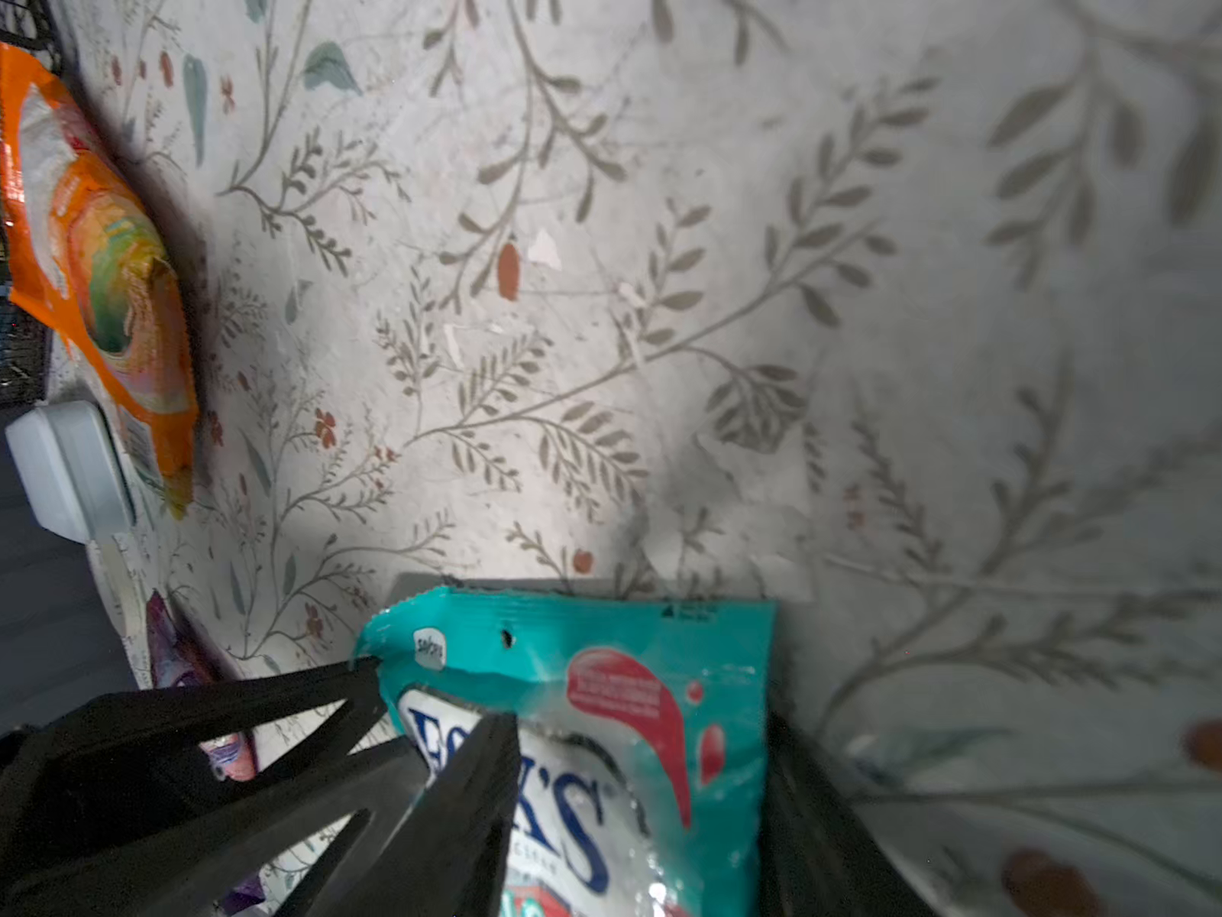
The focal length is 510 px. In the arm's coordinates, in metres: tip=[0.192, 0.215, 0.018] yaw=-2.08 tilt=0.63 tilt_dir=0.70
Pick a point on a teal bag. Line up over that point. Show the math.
Teal bag: pixel (631, 685)
Going straight down, the gripper lands at: (641, 742)
Offset right in the picture ≈ -0.002 m
Offset up in the picture ≈ 0.010 m
Picture right, in the arm's axes = (cos(yaw), sin(yaw)) = (cos(-2.08), sin(-2.08)) = (-0.487, -0.873)
Picture up, in the arm's axes = (-sin(yaw), cos(yaw)) = (0.873, -0.487)
Move = offset right * picture right + offset up * picture up = -0.002 * (-0.487, -0.873) + 0.010 * (0.873, -0.487) = (0.010, -0.003) m
Target = tip + move = (0.192, 0.215) + (0.010, -0.003) = (0.202, 0.212) m
Length of the move = sqrt(0.010^2 + (-0.003)^2) = 0.010 m
Lined up before moving (within 0.02 m)? 0.010 < 0.02, so yes
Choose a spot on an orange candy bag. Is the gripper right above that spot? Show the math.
Orange candy bag: pixel (86, 250)
Going straight down, the gripper lands at: (641, 742)
Offset right in the picture ≈ -0.247 m
Offset up in the picture ≈ 0.092 m
Picture right, in the arm's axes = (cos(yaw), sin(yaw)) = (cos(-2.08), sin(-2.08)) = (-0.487, -0.873)
Picture up, in the arm's axes = (-sin(yaw), cos(yaw)) = (0.873, -0.487)
Move = offset right * picture right + offset up * picture up = -0.247 * (-0.487, -0.873) + 0.092 * (0.873, -0.487) = (0.201, 0.171) m
Target = tip + move = (0.192, 0.215) + (0.201, 0.171) = (0.393, 0.386) m
Length of the move = sqrt(0.201^2 + 0.171^2) = 0.264 m
Lined up (within 0.02 m)? 0.264 >= 0.02, so no
